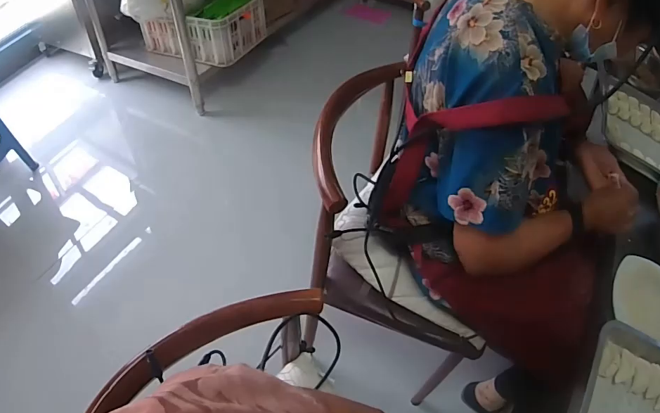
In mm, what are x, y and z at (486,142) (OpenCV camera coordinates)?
(194, -73, 503)

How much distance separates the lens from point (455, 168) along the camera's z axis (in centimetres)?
55.4

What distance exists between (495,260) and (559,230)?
120 mm

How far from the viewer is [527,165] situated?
50.1cm

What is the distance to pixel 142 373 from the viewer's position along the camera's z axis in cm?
41.7

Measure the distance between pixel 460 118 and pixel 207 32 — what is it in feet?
4.60

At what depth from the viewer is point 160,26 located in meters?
1.66

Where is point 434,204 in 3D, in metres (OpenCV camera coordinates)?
(0.157, -0.001, 0.638)

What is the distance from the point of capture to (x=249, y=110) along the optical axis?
197.4cm

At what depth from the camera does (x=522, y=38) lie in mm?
447

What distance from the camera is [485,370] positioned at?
1215mm

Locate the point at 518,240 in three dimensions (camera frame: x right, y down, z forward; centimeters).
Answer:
(26.8, 4.9, 56.7)

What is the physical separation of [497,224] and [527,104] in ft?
0.53

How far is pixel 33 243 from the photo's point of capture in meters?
1.54

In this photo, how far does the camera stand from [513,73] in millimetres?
452
